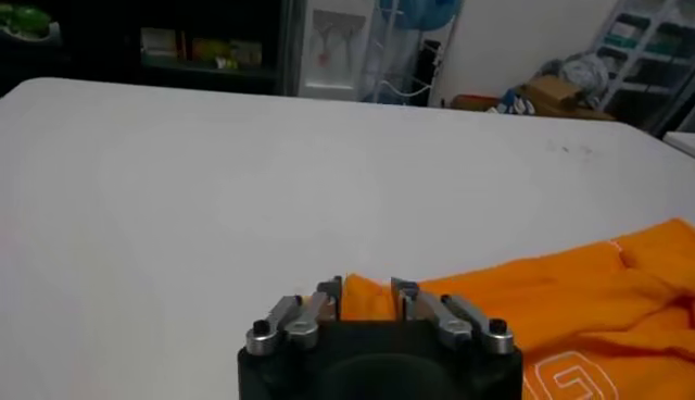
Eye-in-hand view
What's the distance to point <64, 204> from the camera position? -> 12.5 in
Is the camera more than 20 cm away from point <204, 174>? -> yes
